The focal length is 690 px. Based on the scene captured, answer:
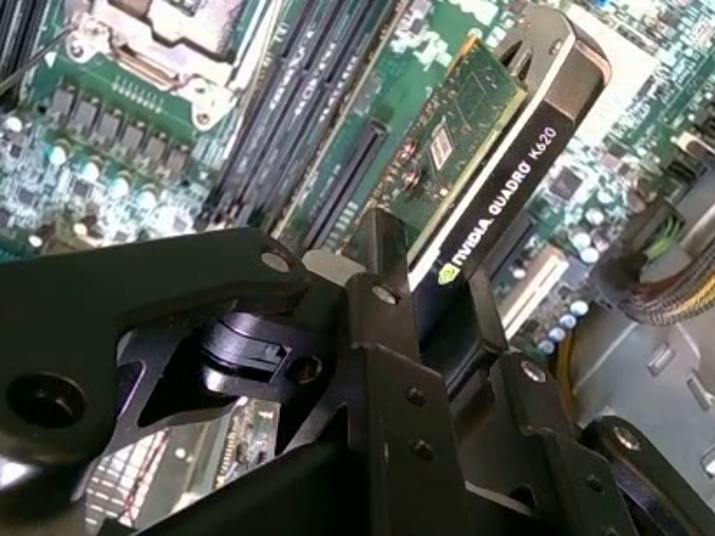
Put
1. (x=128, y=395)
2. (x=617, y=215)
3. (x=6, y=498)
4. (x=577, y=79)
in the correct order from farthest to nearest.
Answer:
(x=617, y=215) → (x=577, y=79) → (x=128, y=395) → (x=6, y=498)

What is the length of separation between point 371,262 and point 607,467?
57 millimetres

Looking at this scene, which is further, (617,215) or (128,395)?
(617,215)

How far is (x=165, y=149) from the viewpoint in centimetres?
30.8

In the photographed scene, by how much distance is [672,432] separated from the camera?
0.847ft

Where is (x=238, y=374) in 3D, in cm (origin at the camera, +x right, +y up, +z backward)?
(-1.8, -1.7, -10.8)

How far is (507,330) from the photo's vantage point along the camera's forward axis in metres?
0.331

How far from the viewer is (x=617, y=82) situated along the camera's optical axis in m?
0.285

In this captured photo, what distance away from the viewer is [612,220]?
0.317 meters

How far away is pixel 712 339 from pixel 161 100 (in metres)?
0.246

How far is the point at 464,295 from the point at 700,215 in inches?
7.81

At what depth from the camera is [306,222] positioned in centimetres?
32.4

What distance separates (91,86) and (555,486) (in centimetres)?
27.2

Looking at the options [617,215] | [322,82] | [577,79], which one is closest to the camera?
[577,79]

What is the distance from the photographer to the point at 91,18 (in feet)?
0.931

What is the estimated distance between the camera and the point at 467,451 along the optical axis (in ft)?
0.392

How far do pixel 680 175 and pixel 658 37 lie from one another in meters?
0.061

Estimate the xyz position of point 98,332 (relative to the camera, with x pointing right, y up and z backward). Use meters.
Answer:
(-0.029, -0.007, -0.078)

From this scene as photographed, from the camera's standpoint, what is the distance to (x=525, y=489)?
0.320 feet

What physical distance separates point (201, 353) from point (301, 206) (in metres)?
0.220

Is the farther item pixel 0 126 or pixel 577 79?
pixel 0 126

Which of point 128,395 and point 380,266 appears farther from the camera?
point 380,266

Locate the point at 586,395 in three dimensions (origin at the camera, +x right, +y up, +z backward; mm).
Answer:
(108, -60, -318)
